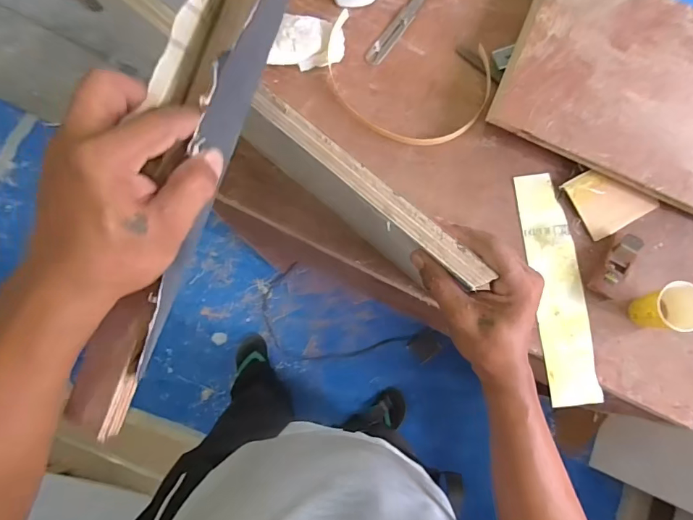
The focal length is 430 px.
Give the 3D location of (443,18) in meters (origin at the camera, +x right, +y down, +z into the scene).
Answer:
(0.183, -0.442, 0.791)

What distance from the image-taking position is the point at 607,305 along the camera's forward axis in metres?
0.648

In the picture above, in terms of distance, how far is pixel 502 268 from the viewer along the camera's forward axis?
31.2 cm

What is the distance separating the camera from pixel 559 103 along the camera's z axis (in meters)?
0.680

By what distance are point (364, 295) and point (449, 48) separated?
2.761ft

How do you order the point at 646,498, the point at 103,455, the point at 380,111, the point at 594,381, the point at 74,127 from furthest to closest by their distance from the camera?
the point at 103,455, the point at 646,498, the point at 380,111, the point at 594,381, the point at 74,127

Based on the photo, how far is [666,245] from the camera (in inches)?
26.15

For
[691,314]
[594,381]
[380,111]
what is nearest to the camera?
[691,314]

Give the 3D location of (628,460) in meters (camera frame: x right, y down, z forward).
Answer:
(0.861, 0.610, 1.181)

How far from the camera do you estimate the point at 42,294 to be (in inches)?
9.84

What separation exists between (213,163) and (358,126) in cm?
49.9

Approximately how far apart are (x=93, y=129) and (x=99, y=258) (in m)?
0.074

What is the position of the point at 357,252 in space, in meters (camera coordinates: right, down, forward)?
(0.022, -0.011, 0.705)

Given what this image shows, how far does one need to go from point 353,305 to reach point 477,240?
1136 millimetres

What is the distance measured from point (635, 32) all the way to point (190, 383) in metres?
1.499

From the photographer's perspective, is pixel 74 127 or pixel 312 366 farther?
pixel 312 366

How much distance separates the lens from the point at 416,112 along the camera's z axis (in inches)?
29.36

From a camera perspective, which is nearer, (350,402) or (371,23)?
(371,23)

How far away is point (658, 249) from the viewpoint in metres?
0.665

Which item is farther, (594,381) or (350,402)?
(350,402)

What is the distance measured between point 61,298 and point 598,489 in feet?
5.146

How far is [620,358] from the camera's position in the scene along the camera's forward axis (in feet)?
2.083

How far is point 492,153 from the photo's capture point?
2.384 ft
